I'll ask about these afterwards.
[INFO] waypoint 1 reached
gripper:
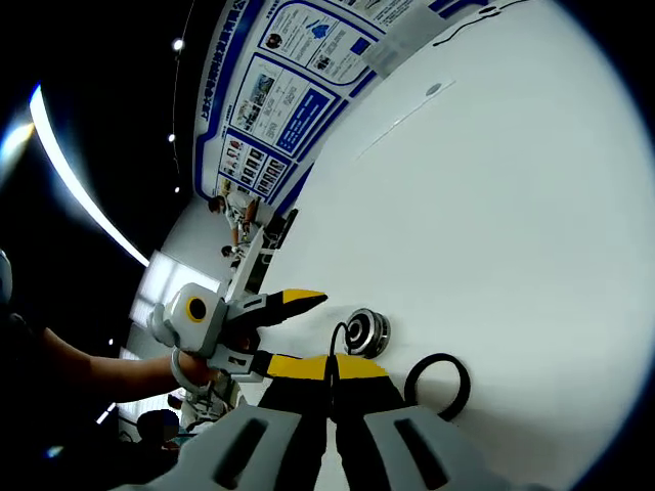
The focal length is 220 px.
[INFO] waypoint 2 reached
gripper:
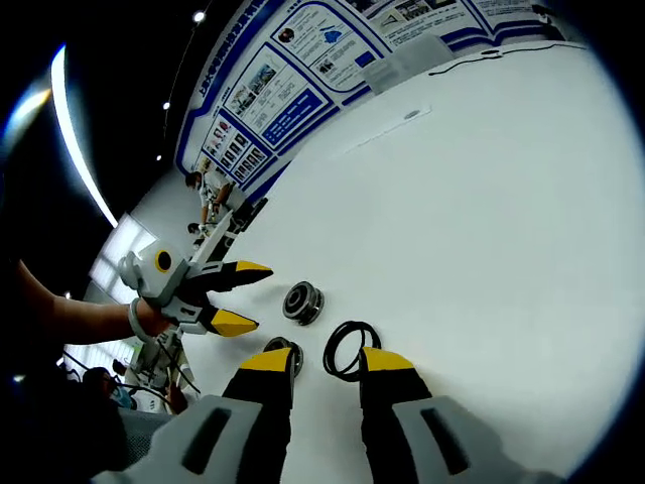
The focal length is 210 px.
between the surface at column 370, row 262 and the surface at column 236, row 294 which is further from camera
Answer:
the surface at column 236, row 294
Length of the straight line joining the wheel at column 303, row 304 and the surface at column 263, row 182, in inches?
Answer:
about 135.0 inches
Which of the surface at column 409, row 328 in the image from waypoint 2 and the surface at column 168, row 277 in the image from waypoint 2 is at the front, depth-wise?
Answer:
the surface at column 409, row 328 in the image from waypoint 2
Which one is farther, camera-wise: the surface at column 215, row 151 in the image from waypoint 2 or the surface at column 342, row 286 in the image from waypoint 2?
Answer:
the surface at column 215, row 151 in the image from waypoint 2
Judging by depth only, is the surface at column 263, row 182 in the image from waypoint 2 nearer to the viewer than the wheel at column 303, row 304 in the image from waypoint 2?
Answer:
nope
